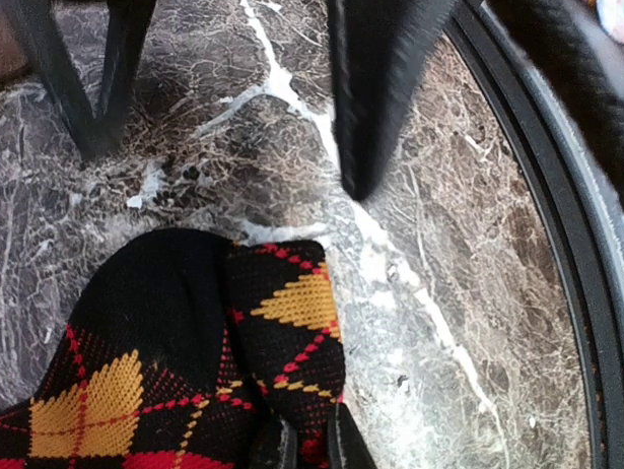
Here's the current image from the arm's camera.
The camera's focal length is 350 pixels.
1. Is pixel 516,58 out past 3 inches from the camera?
Yes
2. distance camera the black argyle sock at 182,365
9 centimeters
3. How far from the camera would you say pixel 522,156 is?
16 centimeters
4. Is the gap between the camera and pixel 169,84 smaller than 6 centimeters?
No
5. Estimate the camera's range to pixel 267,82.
14 centimeters
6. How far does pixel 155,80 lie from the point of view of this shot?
13 centimeters
